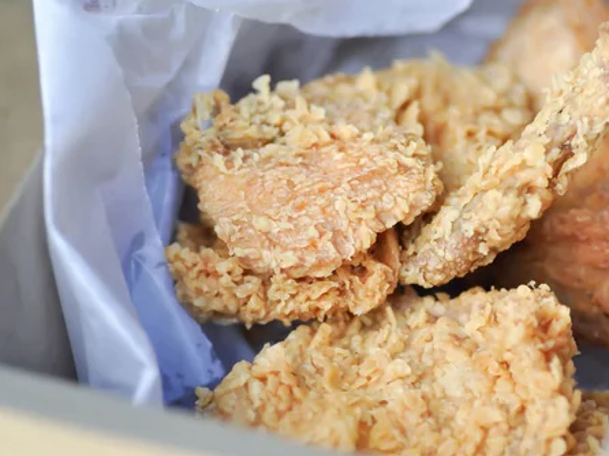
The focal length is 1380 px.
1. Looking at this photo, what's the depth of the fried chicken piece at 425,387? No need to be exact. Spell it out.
thirteen inches
